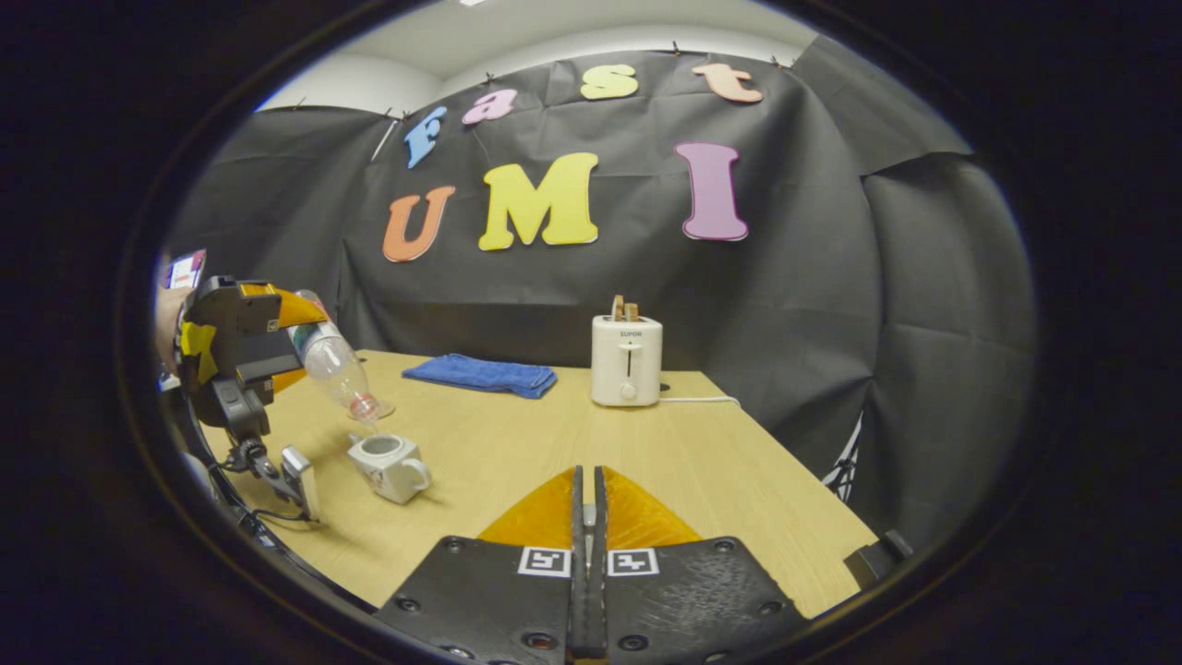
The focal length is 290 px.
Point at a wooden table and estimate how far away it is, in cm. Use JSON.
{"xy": [702, 462], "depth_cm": 31.9}
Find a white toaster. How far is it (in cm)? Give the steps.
Position in the image: (625, 360)
Edges: (591, 360), (660, 361)
Size in the image = √((660 − 591)² + (361 − 360)²) = 69 px
Actual size ≈ 12.3 cm
Distance from the camera = focal length × actual size ÷ size in the image = 290 × 12.3 ÷ 69 = 51.7 cm
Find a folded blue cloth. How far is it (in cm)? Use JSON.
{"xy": [480, 374], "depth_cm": 63.6}
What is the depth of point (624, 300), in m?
0.719
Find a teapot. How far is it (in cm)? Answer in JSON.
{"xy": [388, 465], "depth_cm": 18.7}
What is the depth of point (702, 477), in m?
0.283
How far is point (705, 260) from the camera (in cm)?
64.3
